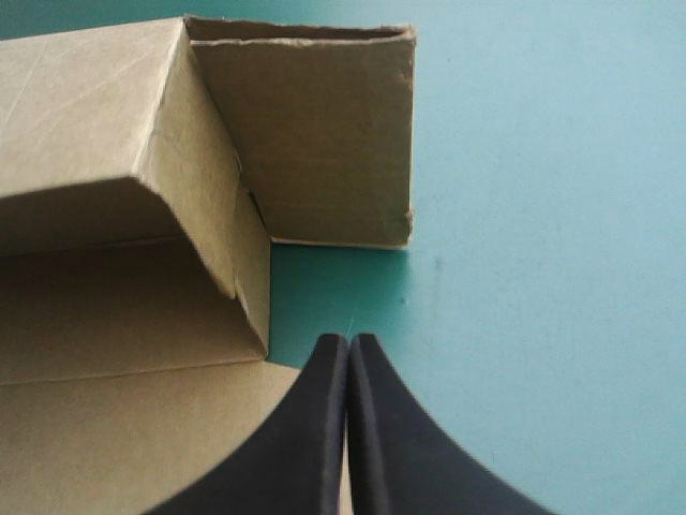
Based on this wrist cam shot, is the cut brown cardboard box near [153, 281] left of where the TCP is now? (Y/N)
Y.
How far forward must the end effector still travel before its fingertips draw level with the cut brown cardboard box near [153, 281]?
9.1 inches.
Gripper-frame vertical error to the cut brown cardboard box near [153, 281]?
Down 3.5 inches.
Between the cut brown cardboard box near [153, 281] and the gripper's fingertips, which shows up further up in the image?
The cut brown cardboard box near [153, 281].
